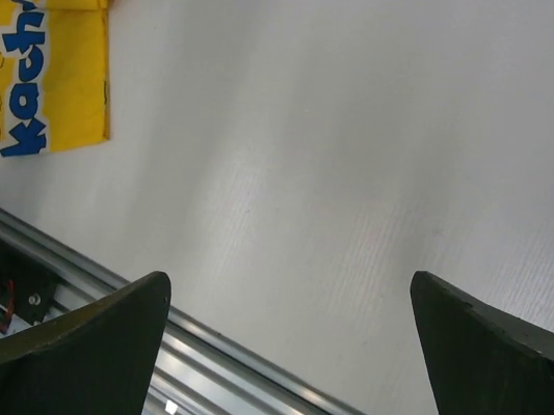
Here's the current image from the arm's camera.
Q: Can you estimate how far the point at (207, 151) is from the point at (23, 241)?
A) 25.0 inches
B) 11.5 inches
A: B)
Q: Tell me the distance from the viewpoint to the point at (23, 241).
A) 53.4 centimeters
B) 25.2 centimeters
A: A)
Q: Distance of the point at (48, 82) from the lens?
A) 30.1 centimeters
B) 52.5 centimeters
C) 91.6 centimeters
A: B)
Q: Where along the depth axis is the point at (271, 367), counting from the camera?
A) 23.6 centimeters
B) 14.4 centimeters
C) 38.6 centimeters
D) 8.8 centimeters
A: C)
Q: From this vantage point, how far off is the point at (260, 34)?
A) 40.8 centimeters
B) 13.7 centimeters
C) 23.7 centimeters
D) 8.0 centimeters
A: A)
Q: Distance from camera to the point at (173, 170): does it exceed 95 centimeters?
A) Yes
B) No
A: B)
